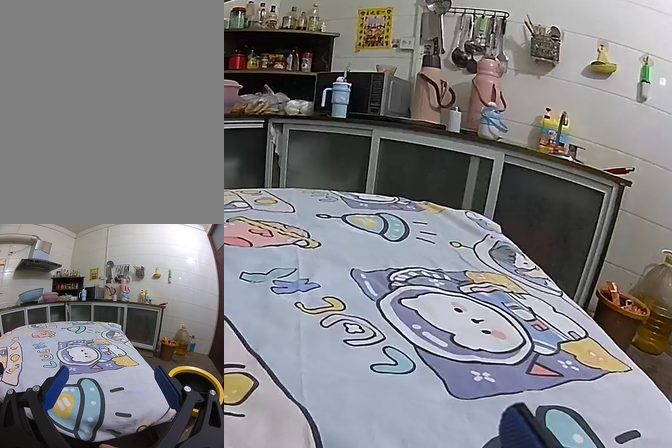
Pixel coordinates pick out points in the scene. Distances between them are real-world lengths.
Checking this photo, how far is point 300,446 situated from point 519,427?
14.5 cm

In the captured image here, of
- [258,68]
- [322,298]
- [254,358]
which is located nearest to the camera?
[254,358]

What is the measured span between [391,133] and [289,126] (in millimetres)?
627

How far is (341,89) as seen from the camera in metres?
1.843

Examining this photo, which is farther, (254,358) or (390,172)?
(390,172)

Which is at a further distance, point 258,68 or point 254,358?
point 258,68

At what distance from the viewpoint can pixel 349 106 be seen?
1960 mm

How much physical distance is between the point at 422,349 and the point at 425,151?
4.563 feet

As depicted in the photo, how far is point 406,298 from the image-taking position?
1.400 ft

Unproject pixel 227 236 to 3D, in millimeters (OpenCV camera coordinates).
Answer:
(-324, 7, 490)

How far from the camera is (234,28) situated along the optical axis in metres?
1.963

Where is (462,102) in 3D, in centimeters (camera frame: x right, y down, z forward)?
(10.9, -68.2, 204.3)

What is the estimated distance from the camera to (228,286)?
1.155 ft

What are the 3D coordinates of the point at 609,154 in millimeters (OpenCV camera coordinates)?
(885, -407, 1894)

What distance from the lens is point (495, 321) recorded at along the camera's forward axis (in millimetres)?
422

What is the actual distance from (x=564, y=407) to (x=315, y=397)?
20.2 centimetres

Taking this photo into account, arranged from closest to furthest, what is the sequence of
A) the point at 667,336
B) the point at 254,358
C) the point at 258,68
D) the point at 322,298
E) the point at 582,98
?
1. the point at 254,358
2. the point at 322,298
3. the point at 667,336
4. the point at 582,98
5. the point at 258,68

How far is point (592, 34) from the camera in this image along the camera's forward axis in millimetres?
1794

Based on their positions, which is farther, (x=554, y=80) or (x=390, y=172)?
(x=554, y=80)

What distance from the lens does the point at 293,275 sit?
415 mm

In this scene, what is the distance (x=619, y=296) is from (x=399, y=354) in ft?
5.090

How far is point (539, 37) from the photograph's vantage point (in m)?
1.831

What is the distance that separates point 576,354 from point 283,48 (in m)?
2.693
